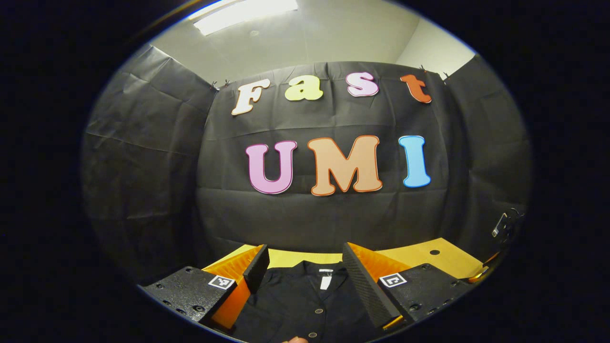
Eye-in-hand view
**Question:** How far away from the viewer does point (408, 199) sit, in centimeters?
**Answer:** Around 55.8 cm.

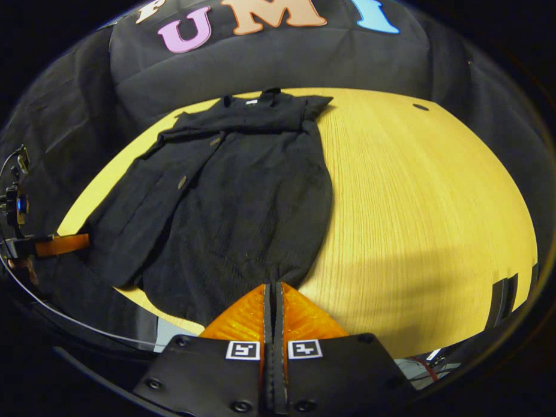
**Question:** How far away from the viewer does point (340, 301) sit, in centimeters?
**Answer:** Around 13.8 cm.

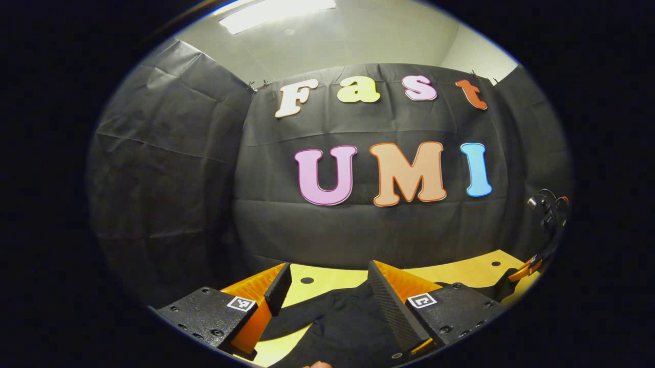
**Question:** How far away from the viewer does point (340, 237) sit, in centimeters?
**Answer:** Around 66.3 cm.

